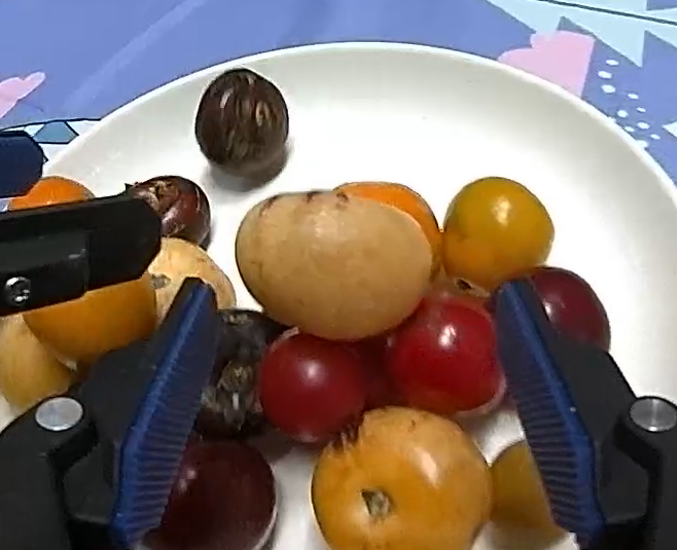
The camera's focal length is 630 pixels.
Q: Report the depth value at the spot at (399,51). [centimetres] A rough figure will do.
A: 26 centimetres
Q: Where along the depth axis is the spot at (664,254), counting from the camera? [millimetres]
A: 187 millimetres
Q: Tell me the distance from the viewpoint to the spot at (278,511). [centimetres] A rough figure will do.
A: 18 centimetres
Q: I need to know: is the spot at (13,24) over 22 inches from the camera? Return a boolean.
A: false
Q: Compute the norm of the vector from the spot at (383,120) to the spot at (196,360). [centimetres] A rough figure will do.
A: 18 centimetres
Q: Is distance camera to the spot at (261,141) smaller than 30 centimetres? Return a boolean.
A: true
